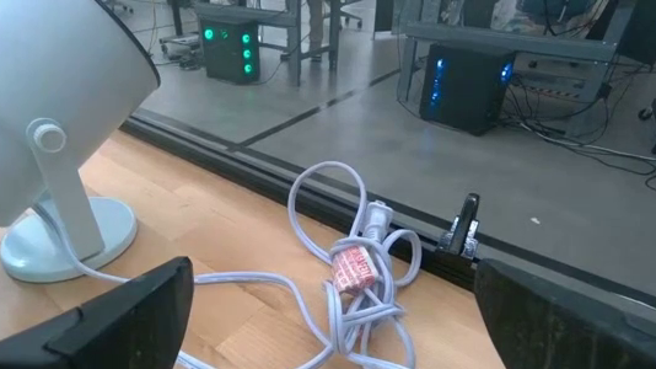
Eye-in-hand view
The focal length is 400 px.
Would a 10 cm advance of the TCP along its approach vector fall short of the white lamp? yes
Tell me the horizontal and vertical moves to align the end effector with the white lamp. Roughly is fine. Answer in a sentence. In the wrist camera view, aligning the jaws with the white lamp takes a move of 16 cm left and 6 cm up.
